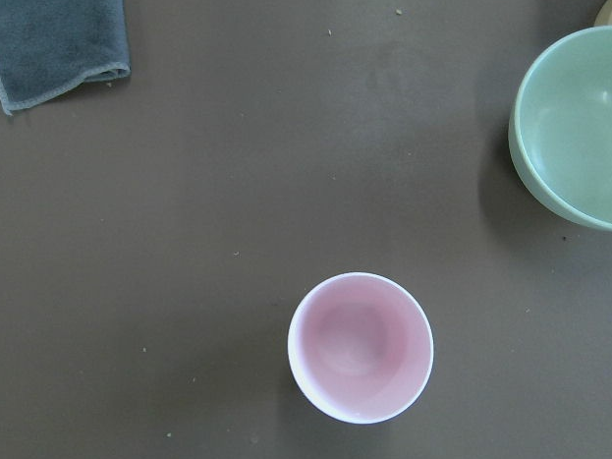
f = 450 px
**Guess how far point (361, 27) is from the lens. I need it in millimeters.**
roughly 358 millimetres

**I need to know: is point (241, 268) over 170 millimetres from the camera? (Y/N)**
Y

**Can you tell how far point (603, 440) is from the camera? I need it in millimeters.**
roughly 300 millimetres

